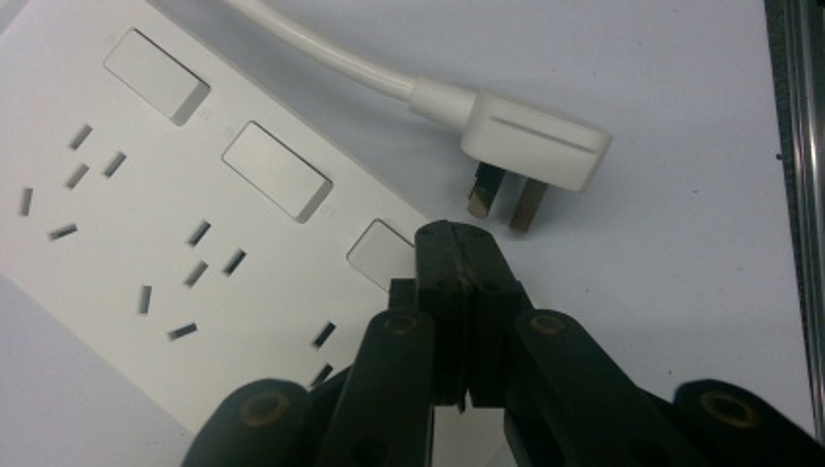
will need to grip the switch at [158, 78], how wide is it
About 0.014m across.
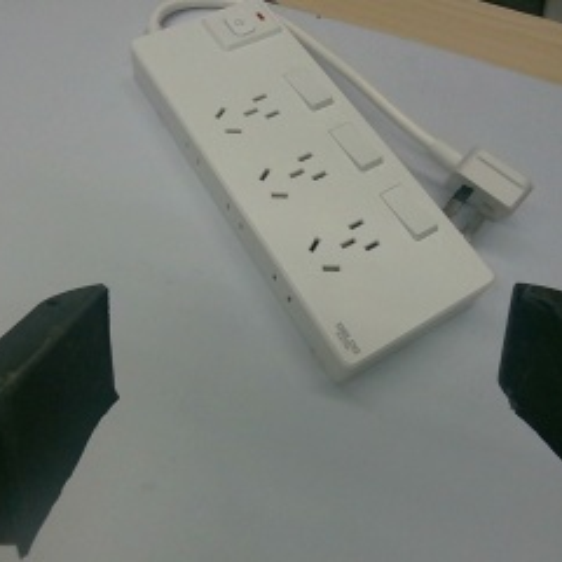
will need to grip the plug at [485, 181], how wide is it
About 0.024m across.
